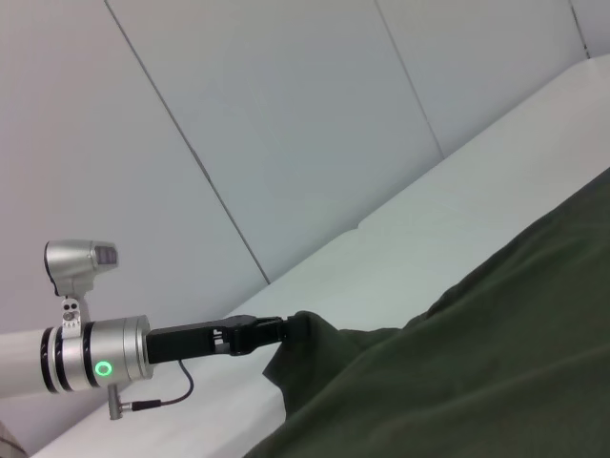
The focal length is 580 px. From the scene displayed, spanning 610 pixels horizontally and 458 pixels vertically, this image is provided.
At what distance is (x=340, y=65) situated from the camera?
911 mm

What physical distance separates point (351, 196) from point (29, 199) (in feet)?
1.549

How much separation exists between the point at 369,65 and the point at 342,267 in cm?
35.4

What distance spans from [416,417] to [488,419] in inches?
2.12

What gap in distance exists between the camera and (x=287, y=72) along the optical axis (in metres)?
0.872

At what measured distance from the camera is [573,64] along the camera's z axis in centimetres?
111.0

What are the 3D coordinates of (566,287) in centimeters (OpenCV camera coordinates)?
(21.1, 4.6, 47.9)

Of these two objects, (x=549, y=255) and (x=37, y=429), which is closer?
(x=549, y=255)

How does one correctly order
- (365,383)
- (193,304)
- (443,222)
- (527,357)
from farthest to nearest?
(193,304)
(443,222)
(365,383)
(527,357)

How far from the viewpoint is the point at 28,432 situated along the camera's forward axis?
2.485ft

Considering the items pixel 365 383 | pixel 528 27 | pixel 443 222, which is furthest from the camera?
pixel 528 27

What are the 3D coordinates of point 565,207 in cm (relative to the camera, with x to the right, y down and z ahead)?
(25.6, -2.4, 58.5)

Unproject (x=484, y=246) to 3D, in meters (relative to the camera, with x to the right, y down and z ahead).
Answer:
(0.188, 0.016, 0.626)

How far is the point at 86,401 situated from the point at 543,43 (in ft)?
3.209

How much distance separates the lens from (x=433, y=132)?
1.006m

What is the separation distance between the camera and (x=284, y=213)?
898mm

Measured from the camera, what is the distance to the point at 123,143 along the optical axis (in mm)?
778

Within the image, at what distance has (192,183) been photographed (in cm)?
82.7

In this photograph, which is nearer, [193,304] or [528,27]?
[193,304]

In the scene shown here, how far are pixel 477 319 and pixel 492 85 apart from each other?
2.233 feet

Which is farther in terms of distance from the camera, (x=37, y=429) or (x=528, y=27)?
(x=528, y=27)

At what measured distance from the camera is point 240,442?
528mm

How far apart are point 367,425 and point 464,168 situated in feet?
1.839
